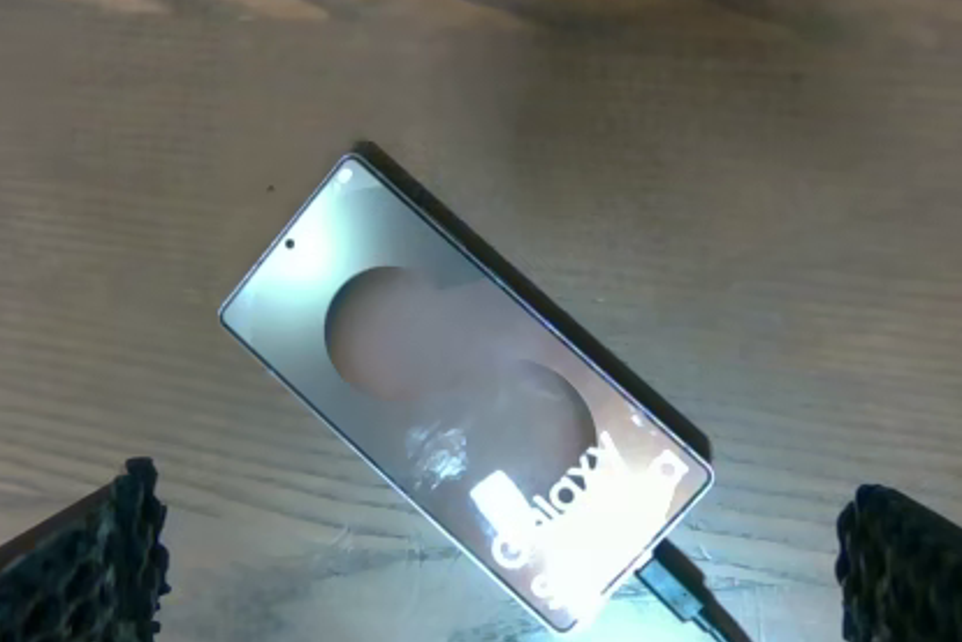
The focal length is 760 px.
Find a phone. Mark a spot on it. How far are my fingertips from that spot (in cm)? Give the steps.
Where the fingertips would meet: pixel (515, 529), depth ≈ 9.5 cm
Phone: pixel (420, 346), depth ≈ 25.2 cm
Forward = object depth - fingertip depth = 25.2 - 9.5 = 15.7 cm
Right of the fingertips ≈ -3.3 cm
Down from the fingertips ≈ -0.6 cm
Straight-line distance = sqrt(forward^2 + right^2 + down^2) = sqrt(15.7^2 + (-3.3)^2 + (-0.6)^2) = 16.1 cm
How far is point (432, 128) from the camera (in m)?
0.260
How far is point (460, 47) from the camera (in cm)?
25.9
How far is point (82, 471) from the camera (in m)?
0.275
